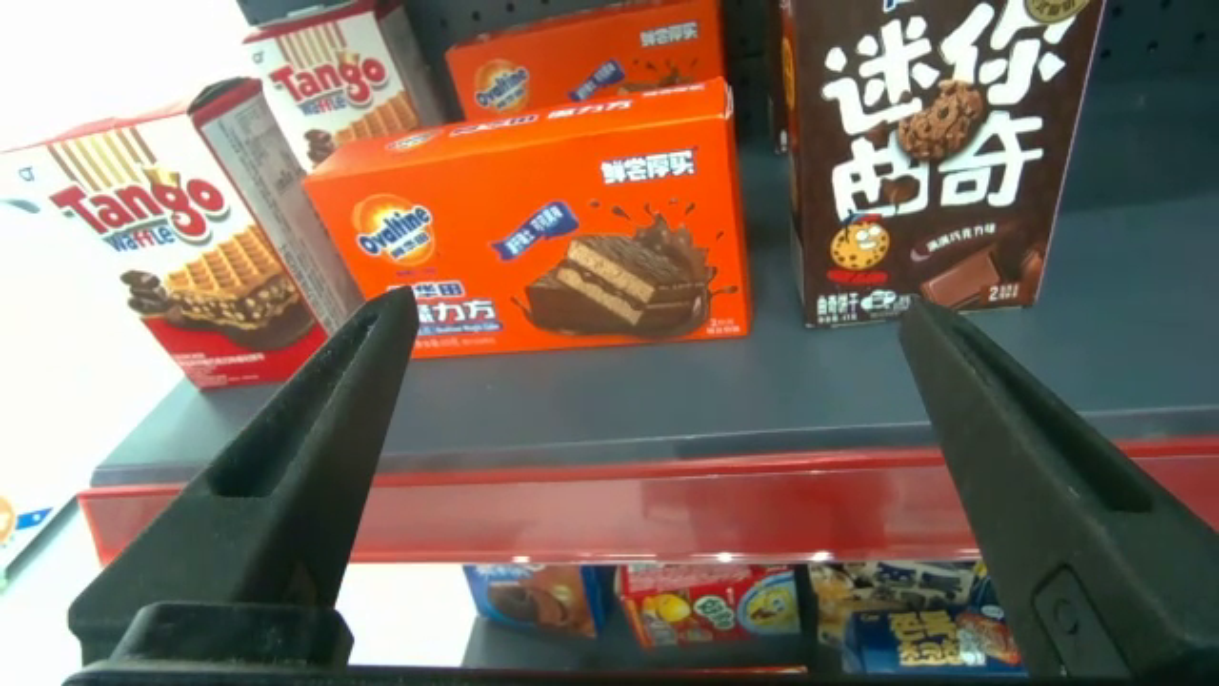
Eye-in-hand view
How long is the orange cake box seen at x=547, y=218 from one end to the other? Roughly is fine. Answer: 0.17 m
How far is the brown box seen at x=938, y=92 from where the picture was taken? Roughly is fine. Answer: 0.20 m
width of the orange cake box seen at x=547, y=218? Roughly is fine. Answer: 0.10 m
